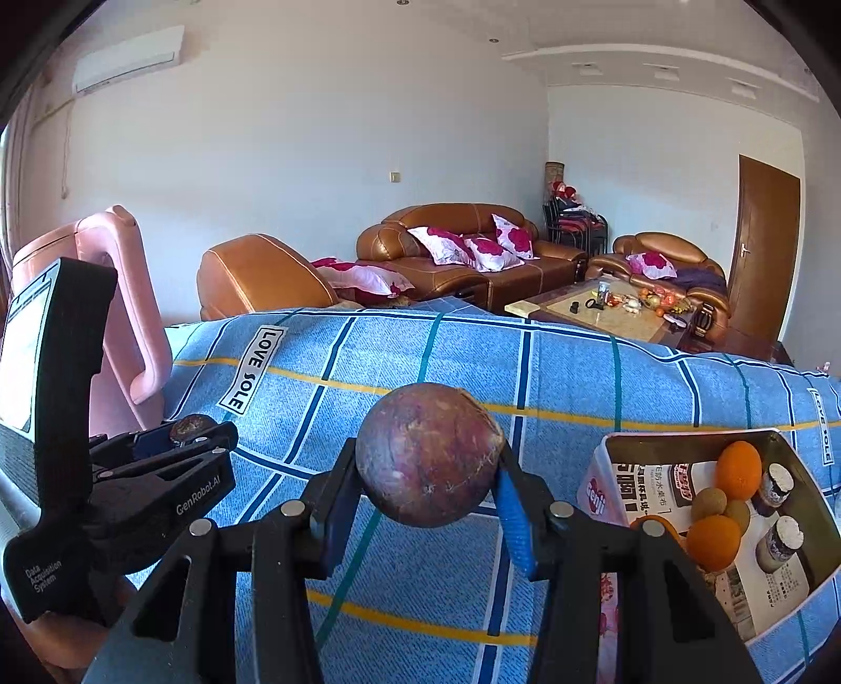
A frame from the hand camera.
Would you mind estimating how wide the large round purple-brown fruit at <427, 442> is, in cm? Tell me briefly. Answer: Around 4.5 centimetres across.
Measure the straight-line distance from the blue checked cloth at <416, 604> to the large round purple-brown fruit at <427, 442>. Report lengths in cm. Tell me briefly. Answer: 10.2 centimetres
Please tell me the depth of the blue checked cloth at <416, 604> as seen from the camera. Report lengths in cm. Tell me briefly. Answer: 12.8 centimetres, roughly.
